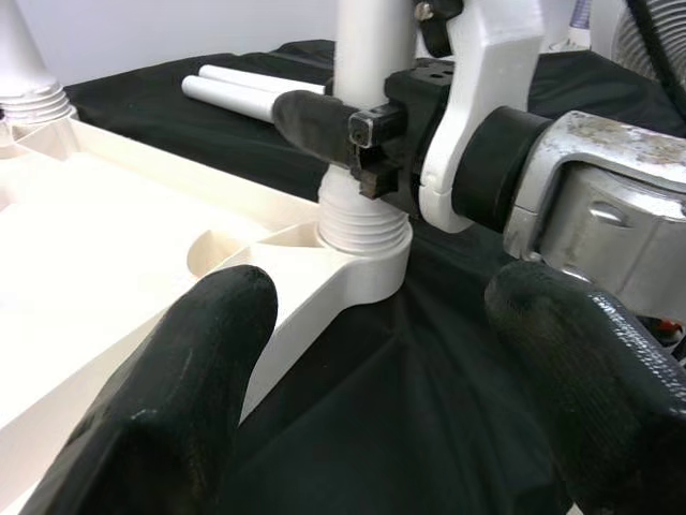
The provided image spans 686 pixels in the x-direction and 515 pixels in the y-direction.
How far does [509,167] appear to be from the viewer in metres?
0.14

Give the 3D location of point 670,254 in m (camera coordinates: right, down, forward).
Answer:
(0.086, 0.000, 0.116)

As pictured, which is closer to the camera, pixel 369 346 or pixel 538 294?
pixel 538 294

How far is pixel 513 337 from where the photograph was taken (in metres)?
0.09

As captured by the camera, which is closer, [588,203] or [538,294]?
[538,294]

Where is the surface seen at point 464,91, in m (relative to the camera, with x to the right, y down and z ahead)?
(0.039, -0.055, 0.144)

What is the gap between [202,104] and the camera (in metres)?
0.48

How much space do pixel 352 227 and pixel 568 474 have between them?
6.61 inches

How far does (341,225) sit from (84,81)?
1.667 ft

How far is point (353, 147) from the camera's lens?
0.568ft

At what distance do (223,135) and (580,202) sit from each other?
37.0 centimetres

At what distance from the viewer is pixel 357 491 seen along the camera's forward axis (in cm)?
16.5

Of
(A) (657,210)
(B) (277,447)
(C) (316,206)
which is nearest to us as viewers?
(A) (657,210)

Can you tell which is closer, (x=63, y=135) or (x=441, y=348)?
(x=441, y=348)

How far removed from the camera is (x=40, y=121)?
365 mm

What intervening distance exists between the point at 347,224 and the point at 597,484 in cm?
17.5

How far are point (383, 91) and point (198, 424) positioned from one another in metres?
0.15

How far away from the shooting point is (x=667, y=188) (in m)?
0.11

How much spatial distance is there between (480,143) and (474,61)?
0.03 metres

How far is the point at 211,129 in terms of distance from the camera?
17.28 inches

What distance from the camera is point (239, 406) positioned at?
76 mm

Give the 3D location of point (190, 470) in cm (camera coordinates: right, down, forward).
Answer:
(-2.1, 2.9, 5.9)

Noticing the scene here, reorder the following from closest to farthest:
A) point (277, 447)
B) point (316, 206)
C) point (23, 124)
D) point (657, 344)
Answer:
point (657, 344)
point (277, 447)
point (316, 206)
point (23, 124)
